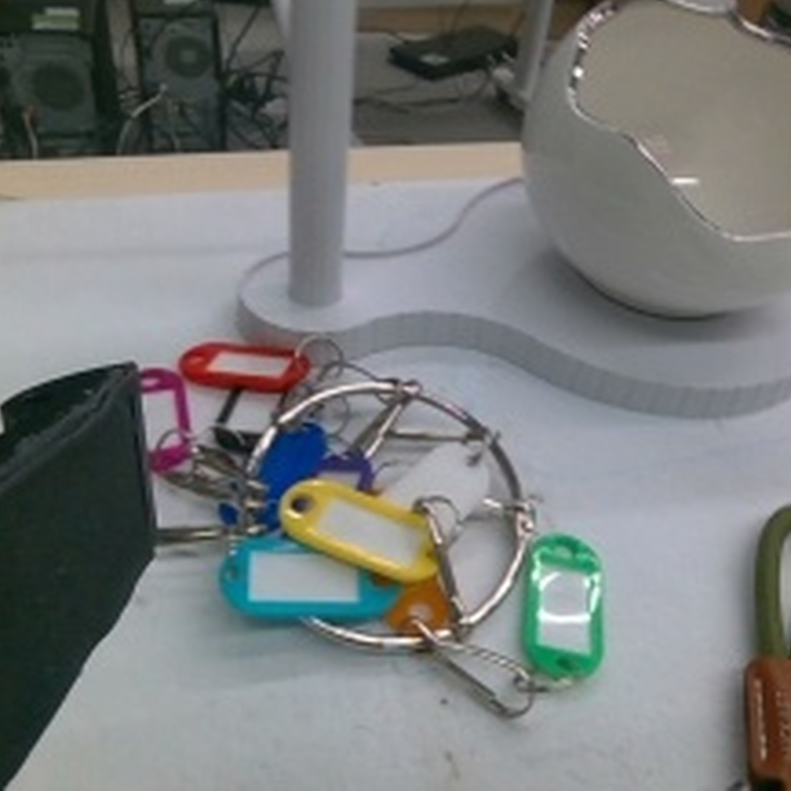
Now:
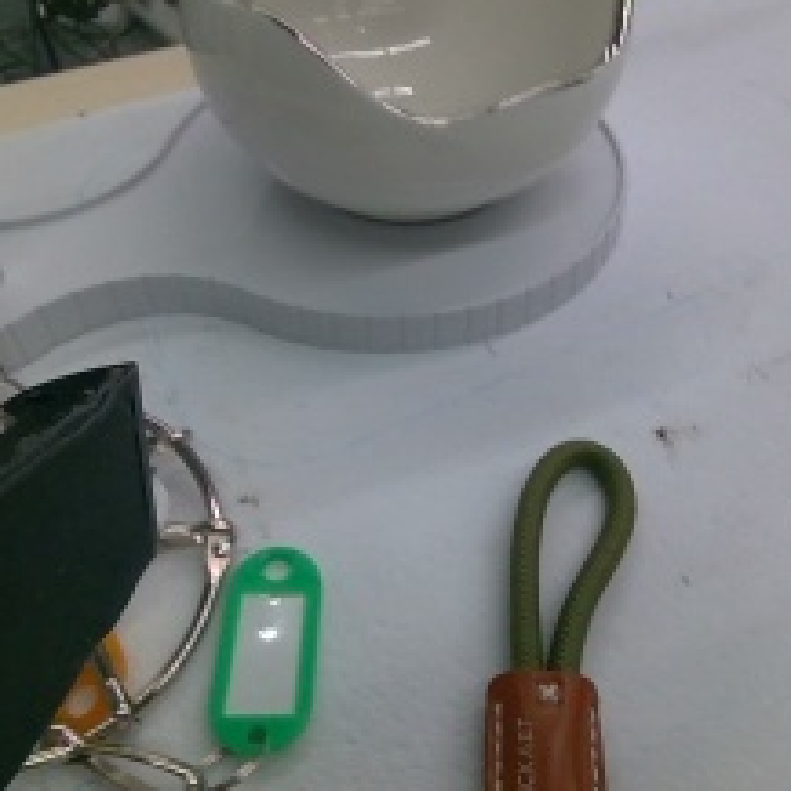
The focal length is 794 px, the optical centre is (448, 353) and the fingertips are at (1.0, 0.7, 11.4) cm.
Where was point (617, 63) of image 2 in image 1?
out of view
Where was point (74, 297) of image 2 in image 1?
[400, 317]
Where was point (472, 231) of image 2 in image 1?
[707, 332]
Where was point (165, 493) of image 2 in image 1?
[486, 477]
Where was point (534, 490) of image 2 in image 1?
[772, 534]
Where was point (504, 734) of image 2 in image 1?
[765, 702]
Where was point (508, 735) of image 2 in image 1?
[768, 702]
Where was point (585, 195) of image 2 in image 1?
out of view
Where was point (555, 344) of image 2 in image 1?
[772, 433]
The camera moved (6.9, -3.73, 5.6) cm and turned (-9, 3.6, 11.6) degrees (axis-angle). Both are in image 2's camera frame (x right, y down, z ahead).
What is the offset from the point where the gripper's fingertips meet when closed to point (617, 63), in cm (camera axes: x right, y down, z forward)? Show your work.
In image 1: out of view, so can't triangulate
Estimated depth ~ 23.1 cm
Right of the camera = (x - centre x) * depth / focal length = (617 - 448) * 23.1 / 794 = 4.9 cm
Down from the camera = (y - centre y) * depth / focal length = (63 - 353) * 23.1 / 794 = -8.4 cm
Offset = (right, down, depth) - fingertips = (4.9, -8.4, 23.1) - (1.0, 0.7, 11.4) = (3.9, -9.1, 11.7) cm
Between the fingers? no
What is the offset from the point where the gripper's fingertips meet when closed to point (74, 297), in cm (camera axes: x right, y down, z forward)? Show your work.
In image 1: (400, 317)
Lens distortion: small
Without the rotation = (400, 317) rotated by (9, -3.6, -11.6) degrees = (329, 206)
Parallax in x = 329 - 74 = 255 px
Pixels from centre = 329 - 448 = -119 px
Depth = (focal length * move right - pixels from centre * move ahead) / parallax = (794 * 6.9 - (-119) * 5.6) / 255 = (5478.6 - (-666.4)) / 255 = 6145 / 255 = 24.1 cm
Right of the camera = (x - centre x) * depth / focal length = (74 - 448) * 24.1 / 794 = -11.4 cm
Down from the camera = (y - centre y) * depth / focal length = (297 - 353) * 24.1 / 794 = -1.7 cm
Offset = (right, down, depth) - fingertips = (-11.4, -1.7, 24.1) - (1.0, 0.7, 11.4) = (-12.4, -2.4, 12.7) cm
Between the fingers? no
